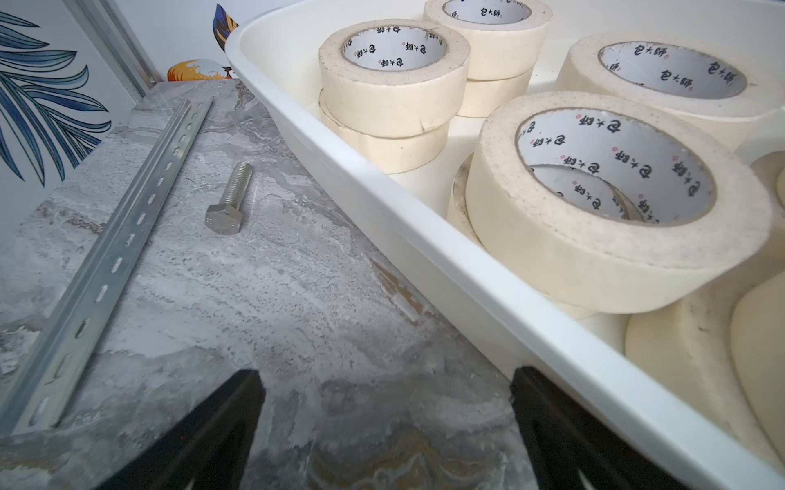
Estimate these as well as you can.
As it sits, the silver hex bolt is 20 millimeters tall.
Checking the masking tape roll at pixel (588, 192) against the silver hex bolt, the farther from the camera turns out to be the silver hex bolt.
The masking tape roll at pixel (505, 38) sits 210 millimeters from the camera.
